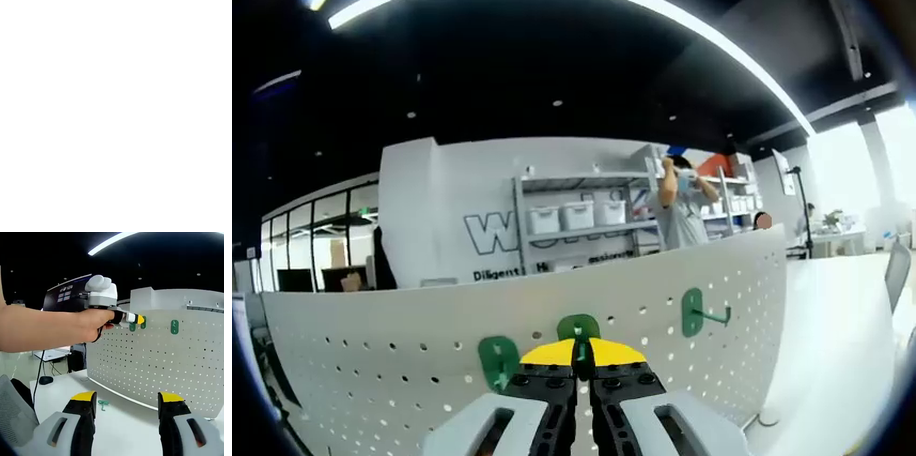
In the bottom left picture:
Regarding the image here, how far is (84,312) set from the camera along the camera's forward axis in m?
0.19

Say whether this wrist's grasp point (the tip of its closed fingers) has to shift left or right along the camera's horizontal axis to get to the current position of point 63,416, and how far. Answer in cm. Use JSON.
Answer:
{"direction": "left", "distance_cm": 6.8}

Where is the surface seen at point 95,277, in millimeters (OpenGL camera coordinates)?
(-40, 147, -179)

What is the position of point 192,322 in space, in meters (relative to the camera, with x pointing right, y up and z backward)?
(0.232, 0.067, -0.212)

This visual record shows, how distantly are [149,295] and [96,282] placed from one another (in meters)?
2.93

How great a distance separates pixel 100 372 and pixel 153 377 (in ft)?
0.94

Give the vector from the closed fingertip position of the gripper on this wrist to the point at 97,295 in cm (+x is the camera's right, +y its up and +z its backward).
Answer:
(-6.0, 16.1, -6.7)

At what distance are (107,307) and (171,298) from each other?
2.91 m

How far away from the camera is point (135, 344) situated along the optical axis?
35.4cm

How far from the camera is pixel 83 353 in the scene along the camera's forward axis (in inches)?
106.61

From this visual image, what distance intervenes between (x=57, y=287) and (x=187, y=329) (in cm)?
106.2

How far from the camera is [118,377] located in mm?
422

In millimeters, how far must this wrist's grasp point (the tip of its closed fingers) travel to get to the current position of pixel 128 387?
291

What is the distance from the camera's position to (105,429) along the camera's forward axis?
0.22 m

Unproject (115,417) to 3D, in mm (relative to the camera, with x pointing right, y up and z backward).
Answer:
(3, -254, -276)

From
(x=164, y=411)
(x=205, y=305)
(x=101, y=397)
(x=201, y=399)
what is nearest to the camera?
(x=164, y=411)

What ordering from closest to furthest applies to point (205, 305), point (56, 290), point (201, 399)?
point (201, 399), point (56, 290), point (205, 305)

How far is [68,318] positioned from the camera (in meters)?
0.16

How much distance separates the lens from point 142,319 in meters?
0.28

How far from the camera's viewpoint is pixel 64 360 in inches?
137.51

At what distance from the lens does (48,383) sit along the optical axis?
1.482 ft

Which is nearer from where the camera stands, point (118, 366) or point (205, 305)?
point (118, 366)

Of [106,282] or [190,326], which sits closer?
[106,282]

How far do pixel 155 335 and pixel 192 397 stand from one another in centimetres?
25.4

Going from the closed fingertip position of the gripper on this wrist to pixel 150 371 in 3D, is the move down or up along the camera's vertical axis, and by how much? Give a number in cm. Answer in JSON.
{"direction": "down", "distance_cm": 3.7}

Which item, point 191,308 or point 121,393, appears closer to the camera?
point 121,393

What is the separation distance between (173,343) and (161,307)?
2768mm
